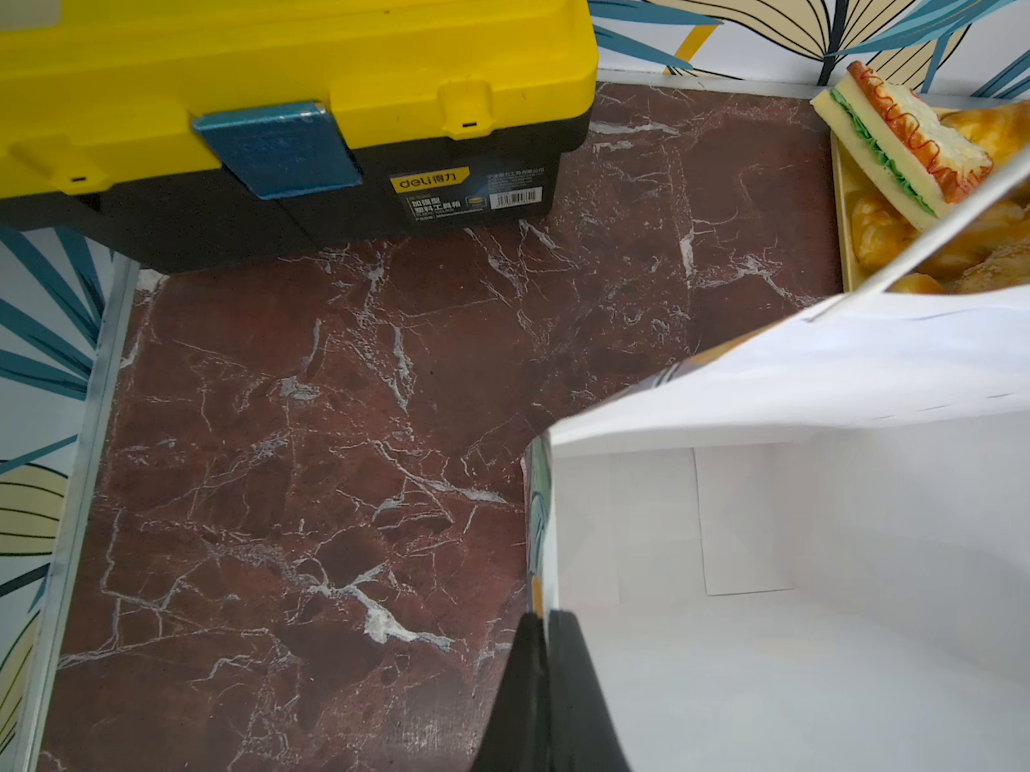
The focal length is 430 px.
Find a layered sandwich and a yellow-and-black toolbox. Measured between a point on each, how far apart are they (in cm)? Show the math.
Layered sandwich: pixel (917, 159), depth ≈ 34.4 cm
Yellow-and-black toolbox: pixel (218, 132), depth ≈ 21.9 cm
Gap in the image plane ≈ 46.4 cm
Depth gap = 34.4 - 21.9 = 12.5 cm
Straight-line distance = √(gap in the image plane² + depth gap²) = √(46.4² + 12.5²) = 48.1 cm
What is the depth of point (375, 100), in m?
0.223
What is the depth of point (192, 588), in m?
0.321
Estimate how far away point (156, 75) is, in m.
0.199
